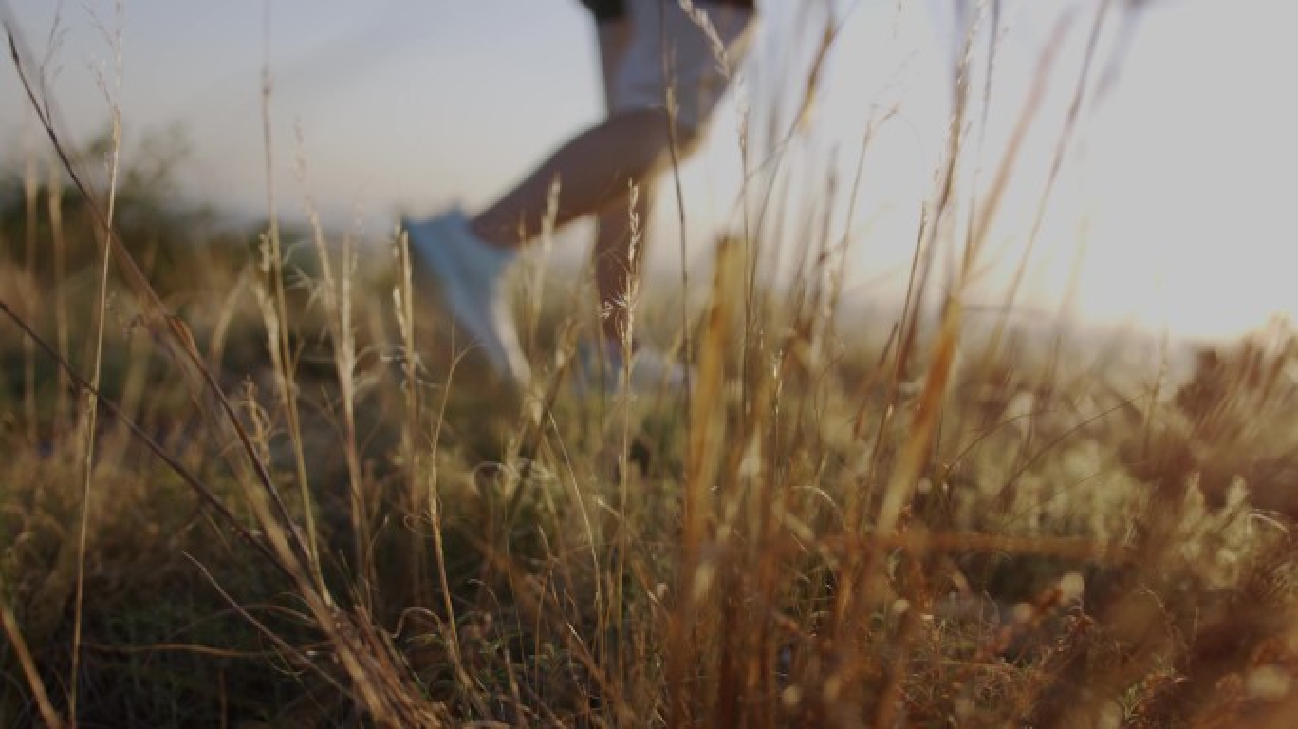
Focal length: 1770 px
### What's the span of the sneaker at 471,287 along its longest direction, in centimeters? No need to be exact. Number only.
27

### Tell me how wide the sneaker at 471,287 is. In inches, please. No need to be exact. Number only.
5

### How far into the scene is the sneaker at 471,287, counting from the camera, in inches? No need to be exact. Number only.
100

